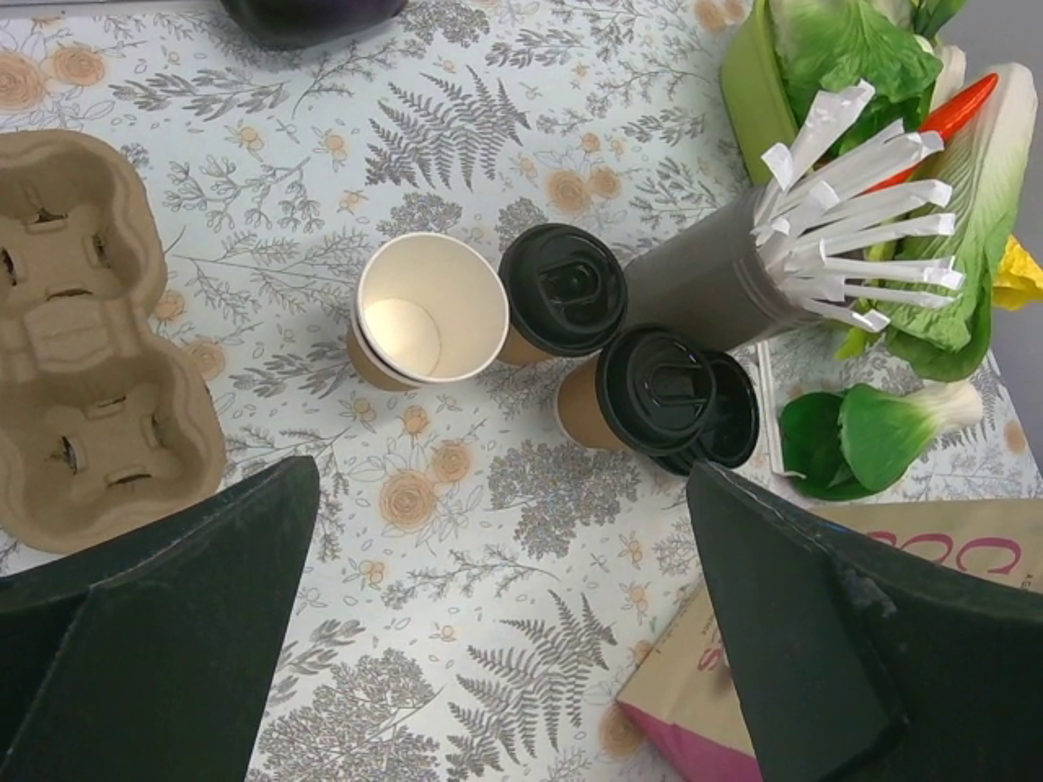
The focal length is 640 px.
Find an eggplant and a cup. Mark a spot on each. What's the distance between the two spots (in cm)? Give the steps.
Eggplant: at (320, 28), depth ≈ 43.2 cm
Cup: at (559, 272), depth ≈ 39.6 cm
Difference across the image ≈ 23.7 cm
Depth difference = 43.2 − 39.6 = 3.6 cm
Straight-line distance = √(difference across the image² + depth difference²) = √(23.7² + 3.6²) = 24.0 cm
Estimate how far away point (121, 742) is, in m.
0.076
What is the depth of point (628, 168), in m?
0.571
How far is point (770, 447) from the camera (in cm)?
58.1
